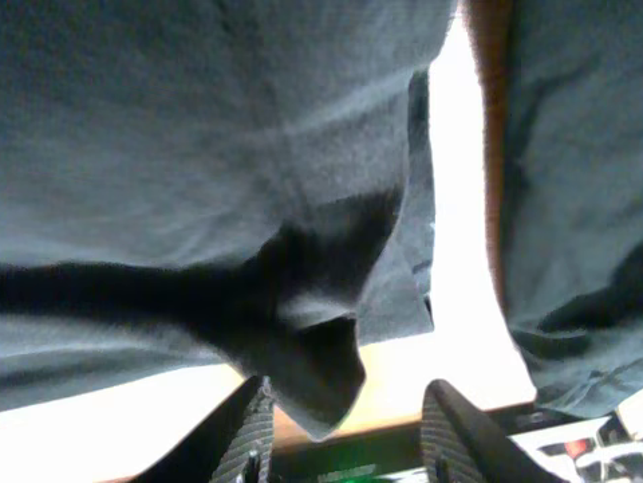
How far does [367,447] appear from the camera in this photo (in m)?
0.33

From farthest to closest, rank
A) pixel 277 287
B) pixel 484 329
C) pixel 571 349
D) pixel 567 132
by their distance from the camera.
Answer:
pixel 484 329 > pixel 571 349 > pixel 277 287 > pixel 567 132

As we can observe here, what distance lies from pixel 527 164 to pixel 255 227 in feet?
0.23

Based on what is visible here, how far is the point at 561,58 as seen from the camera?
7.4 cm

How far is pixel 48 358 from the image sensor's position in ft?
0.56

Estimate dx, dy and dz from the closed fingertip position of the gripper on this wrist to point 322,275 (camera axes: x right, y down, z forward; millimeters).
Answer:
(-5, -24, 35)

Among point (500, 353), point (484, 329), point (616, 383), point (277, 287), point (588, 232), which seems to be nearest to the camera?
point (588, 232)

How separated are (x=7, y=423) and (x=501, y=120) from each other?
0.881 feet

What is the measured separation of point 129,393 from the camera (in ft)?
0.72

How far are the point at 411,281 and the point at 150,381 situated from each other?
0.448 ft

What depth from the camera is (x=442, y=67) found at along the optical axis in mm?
96

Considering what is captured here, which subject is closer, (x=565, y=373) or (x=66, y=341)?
(x=66, y=341)

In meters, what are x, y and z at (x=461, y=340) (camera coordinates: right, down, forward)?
(0.069, 0.049, 0.211)

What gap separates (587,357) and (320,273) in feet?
0.36

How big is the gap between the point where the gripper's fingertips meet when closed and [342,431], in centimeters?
24.2

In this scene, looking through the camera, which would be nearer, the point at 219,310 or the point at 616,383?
the point at 219,310

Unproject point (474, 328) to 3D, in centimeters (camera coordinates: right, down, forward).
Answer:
(7.3, 4.1, 20.2)

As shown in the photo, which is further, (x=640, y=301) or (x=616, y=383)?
(x=616, y=383)

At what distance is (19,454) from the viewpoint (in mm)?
270

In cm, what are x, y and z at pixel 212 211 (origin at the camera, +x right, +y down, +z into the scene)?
(-2.8, -0.8, 11.5)

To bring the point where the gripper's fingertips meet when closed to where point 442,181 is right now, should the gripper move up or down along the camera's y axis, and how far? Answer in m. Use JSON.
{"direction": "up", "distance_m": 0.052}

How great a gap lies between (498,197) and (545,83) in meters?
0.06

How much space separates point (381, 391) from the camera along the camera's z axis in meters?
0.26

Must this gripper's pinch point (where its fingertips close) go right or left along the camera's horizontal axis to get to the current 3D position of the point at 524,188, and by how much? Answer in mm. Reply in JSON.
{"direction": "right", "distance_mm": 45}

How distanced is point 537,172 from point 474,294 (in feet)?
0.29

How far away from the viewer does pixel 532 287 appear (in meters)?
0.14

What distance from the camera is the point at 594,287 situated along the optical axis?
0.449 feet
